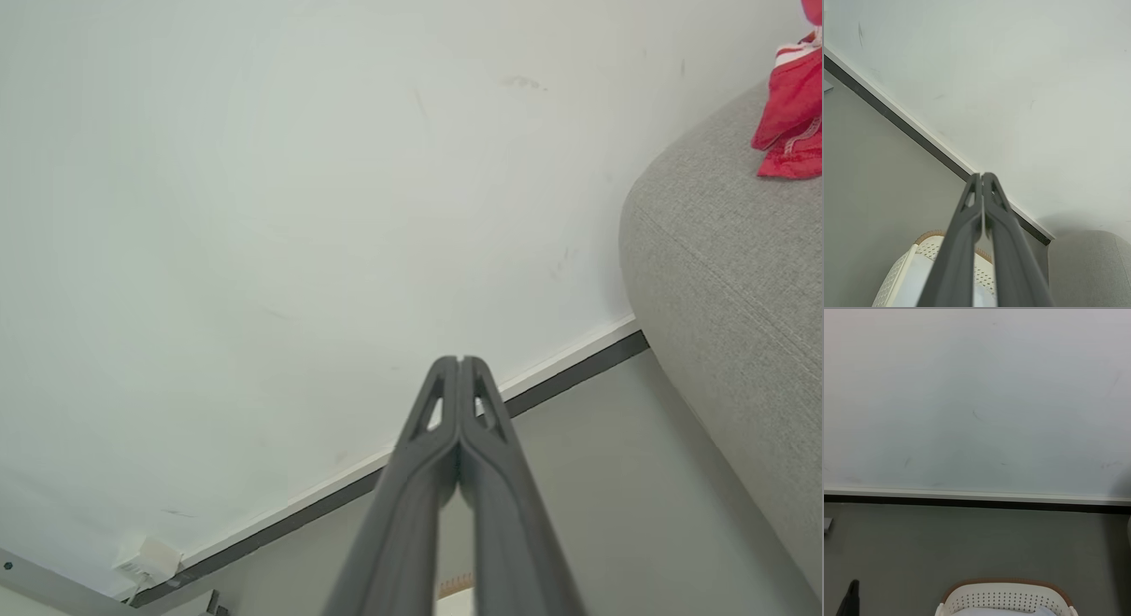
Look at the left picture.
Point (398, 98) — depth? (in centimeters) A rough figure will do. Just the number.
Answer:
52
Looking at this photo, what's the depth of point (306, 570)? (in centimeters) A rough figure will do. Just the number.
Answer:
80
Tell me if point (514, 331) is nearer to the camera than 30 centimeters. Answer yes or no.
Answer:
No
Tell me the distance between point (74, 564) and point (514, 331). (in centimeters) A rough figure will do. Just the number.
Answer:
104
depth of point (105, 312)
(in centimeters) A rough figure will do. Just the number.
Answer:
67
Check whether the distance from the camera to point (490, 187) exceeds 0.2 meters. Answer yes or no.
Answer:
Yes
